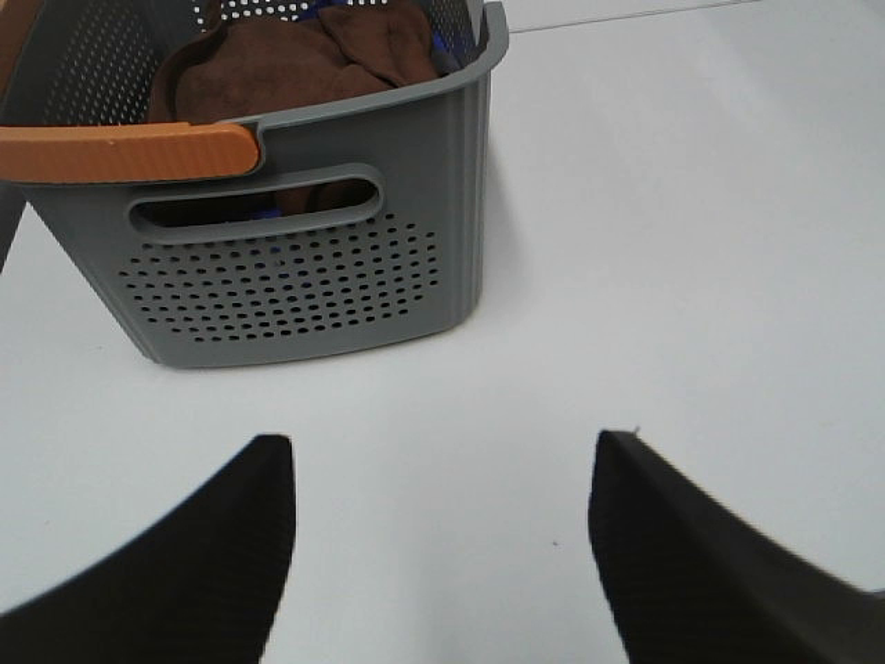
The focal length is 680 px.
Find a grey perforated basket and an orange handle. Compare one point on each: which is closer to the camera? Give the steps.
Grey perforated basket: pixel (304, 285), depth ≈ 37.7 cm
Orange handle: pixel (125, 150), depth ≈ 28.8 cm
Depths: 28.8 < 37.7
Closer: orange handle
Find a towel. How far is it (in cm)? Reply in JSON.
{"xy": [285, 62], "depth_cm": 43.1}
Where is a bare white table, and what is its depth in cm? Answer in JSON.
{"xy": [692, 277], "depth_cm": 47.1}
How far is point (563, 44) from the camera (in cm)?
67.5
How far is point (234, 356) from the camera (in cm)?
42.3
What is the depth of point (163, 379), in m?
0.438
